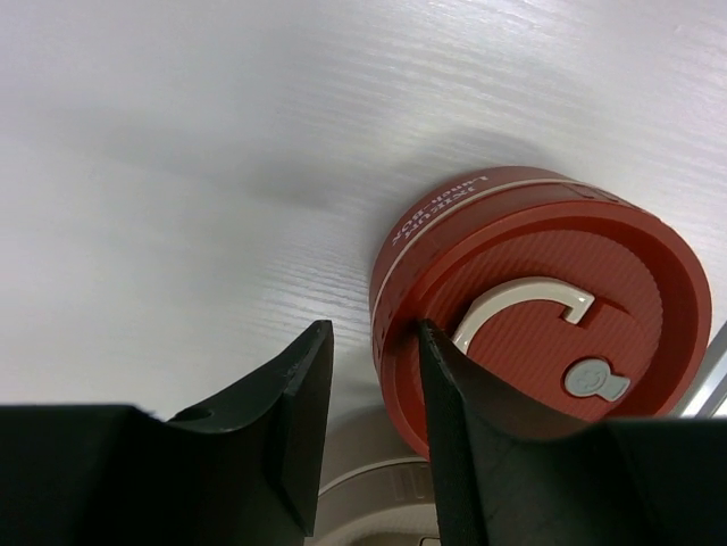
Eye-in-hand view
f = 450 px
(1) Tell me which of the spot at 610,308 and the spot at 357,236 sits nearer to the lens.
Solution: the spot at 610,308
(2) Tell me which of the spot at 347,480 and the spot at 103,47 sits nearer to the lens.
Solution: the spot at 103,47
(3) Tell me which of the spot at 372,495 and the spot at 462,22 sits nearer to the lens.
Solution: the spot at 462,22
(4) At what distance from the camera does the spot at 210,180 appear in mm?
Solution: 177 millimetres
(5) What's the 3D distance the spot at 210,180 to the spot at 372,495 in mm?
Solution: 146 millimetres
